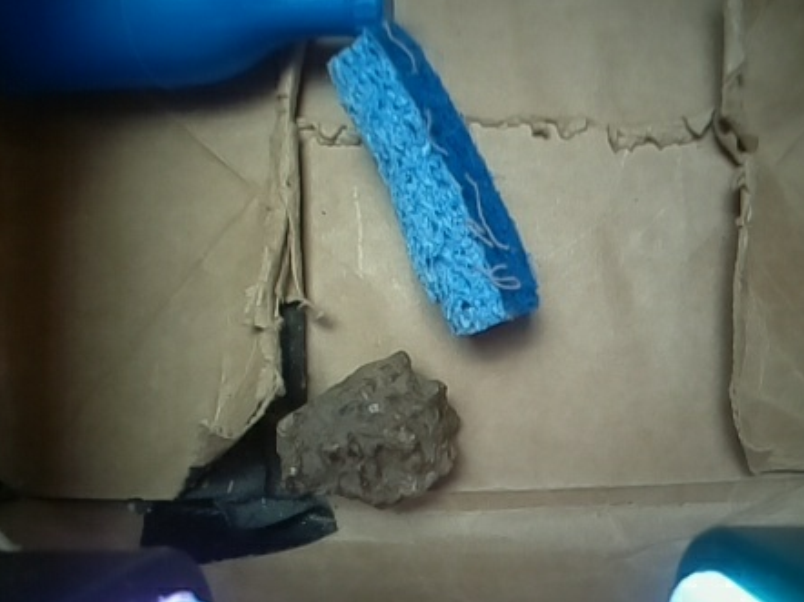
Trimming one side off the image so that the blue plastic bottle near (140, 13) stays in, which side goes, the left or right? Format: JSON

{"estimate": "right"}

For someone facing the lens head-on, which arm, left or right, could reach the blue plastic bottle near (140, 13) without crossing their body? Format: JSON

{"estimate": "right"}

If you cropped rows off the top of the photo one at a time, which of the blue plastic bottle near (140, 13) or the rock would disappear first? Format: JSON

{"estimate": "the blue plastic bottle"}

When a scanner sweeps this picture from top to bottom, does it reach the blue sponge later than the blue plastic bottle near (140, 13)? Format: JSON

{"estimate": "yes"}

